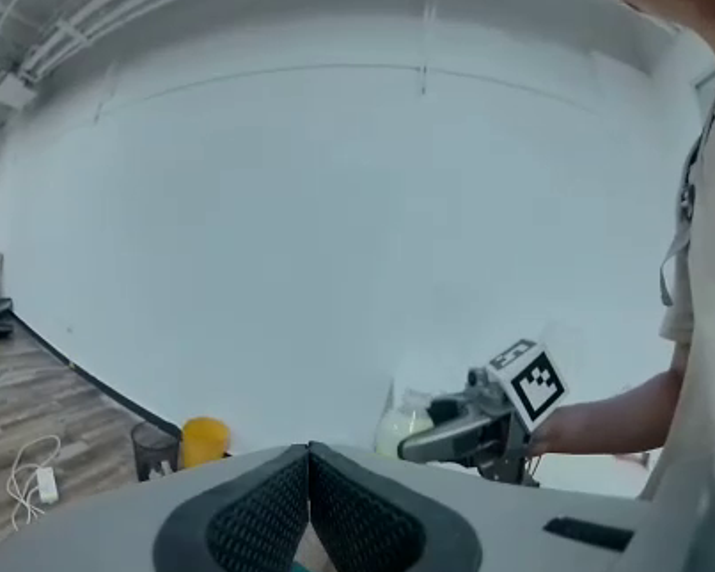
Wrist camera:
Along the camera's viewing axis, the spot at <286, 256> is 1179 mm out.
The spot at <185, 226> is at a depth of 1258 mm.
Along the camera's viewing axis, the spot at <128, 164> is 1342 mm out.
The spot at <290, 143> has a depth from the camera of 1198 mm.
